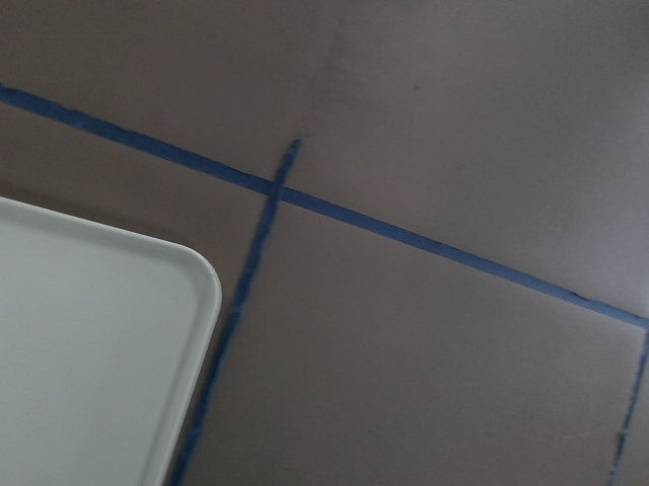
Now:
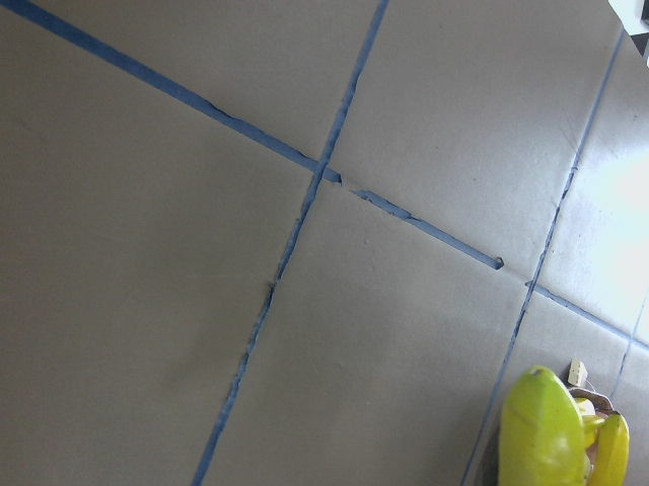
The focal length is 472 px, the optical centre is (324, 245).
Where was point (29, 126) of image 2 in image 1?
[470, 341]
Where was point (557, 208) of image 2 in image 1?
out of view
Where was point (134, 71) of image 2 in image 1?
[527, 283]
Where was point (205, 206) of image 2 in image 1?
[573, 376]
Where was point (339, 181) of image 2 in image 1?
out of view
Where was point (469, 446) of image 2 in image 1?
out of view
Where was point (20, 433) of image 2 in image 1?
out of view
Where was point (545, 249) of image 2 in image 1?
out of view
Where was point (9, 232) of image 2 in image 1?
[461, 423]
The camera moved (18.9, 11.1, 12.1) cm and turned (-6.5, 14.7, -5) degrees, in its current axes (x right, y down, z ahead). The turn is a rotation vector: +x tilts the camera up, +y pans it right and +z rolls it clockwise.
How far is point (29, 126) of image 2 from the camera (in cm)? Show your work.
In image 1: (470, 341)
Lens distortion: small
With the camera's turn undone = (470, 341) rotated by (6.5, -14.7, 5) degrees = (337, 290)
Shift in x = 337 − 29 = 308 px
Pixels from centre = 337 − 324 = 13 px
Depth = (focal length × move right − pixels from centre × move ahead) ÷ shift = (472 × 18.9 − 13 × 12.1) ÷ 308 = (8920.8 − 157.3) ÷ 308 = 8763.5 ÷ 308 = 28.5 cm
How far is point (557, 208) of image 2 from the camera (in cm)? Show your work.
In image 1: out of view, so can't triangulate
Depth by eye ≈ 65.2 cm
